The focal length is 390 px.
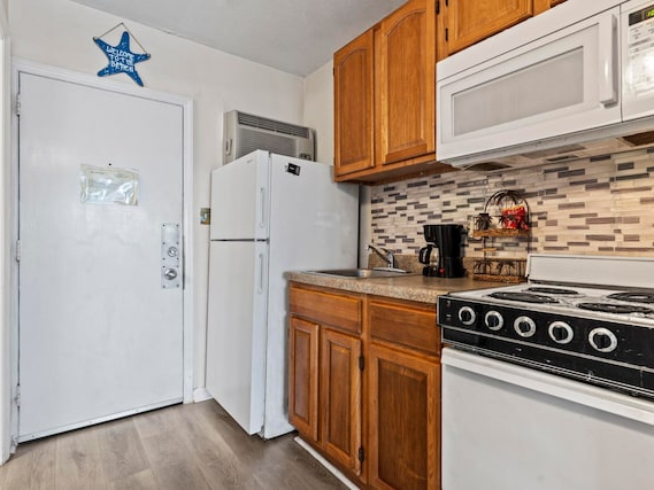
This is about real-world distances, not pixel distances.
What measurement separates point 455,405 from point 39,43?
2754mm

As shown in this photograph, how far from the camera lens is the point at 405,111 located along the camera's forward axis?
1.86 m

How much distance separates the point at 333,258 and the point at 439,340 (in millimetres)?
1176

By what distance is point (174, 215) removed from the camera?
258 cm

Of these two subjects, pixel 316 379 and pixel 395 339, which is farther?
pixel 316 379

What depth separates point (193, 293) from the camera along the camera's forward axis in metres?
2.66

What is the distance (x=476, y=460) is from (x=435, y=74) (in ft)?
4.91

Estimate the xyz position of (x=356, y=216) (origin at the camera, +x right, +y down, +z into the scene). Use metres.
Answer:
(0.20, -0.19, 2.55)

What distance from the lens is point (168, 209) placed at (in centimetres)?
256

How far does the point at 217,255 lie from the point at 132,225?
1.77 feet

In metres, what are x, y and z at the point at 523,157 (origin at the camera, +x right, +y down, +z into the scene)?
(0.79, -0.35, 1.55)

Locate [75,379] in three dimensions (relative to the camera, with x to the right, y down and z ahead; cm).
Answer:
(-144, 77, 226)

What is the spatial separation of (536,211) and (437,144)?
1.71 feet

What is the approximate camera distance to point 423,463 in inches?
54.0

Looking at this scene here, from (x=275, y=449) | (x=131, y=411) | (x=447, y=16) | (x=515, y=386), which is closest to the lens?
(x=515, y=386)

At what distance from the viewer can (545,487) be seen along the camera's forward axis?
40.0 inches

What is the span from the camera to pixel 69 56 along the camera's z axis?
7.43ft

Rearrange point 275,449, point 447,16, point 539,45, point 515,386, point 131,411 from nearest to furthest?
point 515,386, point 539,45, point 447,16, point 275,449, point 131,411

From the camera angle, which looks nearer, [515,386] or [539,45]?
[515,386]

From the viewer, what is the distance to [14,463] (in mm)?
1944

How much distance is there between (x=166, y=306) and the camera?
255cm

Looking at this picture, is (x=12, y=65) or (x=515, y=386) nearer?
(x=515, y=386)

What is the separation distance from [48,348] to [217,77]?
6.60 feet
